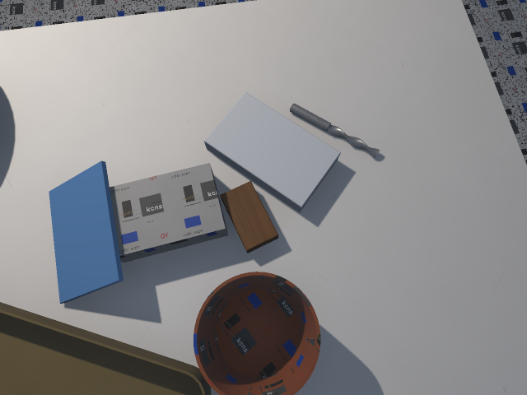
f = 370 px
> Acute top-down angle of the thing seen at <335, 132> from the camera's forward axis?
Around 59 degrees
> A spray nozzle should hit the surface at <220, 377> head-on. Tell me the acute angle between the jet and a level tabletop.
Around 5 degrees
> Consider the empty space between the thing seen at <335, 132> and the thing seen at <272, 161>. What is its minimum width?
Around 1.7 cm
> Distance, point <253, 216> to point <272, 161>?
Around 6.0 cm
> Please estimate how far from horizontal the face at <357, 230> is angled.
Around 0 degrees
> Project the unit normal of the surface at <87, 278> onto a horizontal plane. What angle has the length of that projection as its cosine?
Around 61 degrees
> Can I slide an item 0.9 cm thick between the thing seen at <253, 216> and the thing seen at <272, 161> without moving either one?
No
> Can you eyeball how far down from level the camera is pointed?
Around 73 degrees
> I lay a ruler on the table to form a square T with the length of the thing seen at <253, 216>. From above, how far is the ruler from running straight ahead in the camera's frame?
Around 64 degrees
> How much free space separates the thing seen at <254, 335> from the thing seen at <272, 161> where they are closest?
Around 7.9 cm
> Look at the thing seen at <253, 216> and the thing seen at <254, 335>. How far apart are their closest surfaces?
Around 3.0 cm
